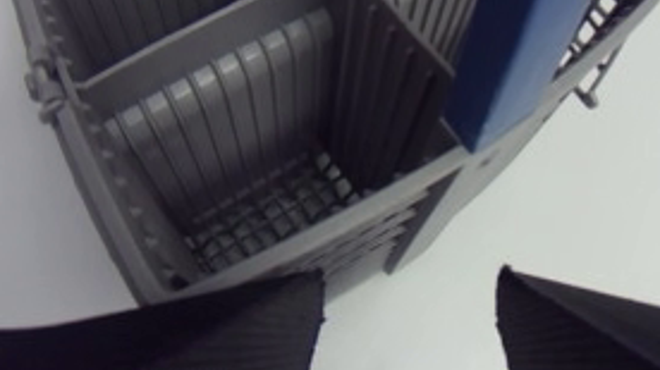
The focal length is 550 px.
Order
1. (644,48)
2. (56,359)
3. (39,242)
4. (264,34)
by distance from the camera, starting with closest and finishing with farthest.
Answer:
(56,359) → (264,34) → (39,242) → (644,48)

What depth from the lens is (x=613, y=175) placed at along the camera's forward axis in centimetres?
23.5

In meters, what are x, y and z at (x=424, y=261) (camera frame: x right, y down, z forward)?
(0.038, 0.031, 0.217)

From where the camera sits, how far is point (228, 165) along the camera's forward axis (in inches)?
7.72

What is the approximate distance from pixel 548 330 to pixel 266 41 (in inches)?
4.83

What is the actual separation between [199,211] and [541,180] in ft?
0.487

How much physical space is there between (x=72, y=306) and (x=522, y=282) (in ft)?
0.597

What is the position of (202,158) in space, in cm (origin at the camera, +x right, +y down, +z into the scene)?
(-4.4, -0.9, 18.4)

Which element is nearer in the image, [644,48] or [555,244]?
[555,244]

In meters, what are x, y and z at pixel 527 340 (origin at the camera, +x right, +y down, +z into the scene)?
(0.035, 0.029, 0.091)

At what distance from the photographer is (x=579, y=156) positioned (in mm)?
238

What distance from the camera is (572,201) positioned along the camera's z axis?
22.9 cm

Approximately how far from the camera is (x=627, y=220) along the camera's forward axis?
22.6cm

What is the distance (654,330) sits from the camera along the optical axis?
0.057 m

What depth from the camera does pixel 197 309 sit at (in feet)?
0.247

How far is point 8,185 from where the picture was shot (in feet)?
0.727

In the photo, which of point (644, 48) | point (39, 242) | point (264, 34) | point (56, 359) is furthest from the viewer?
point (644, 48)

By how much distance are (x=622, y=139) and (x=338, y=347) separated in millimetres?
171

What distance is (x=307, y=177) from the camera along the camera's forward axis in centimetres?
22.4

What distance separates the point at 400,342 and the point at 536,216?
0.082 m

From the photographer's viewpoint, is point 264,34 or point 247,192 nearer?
point 264,34
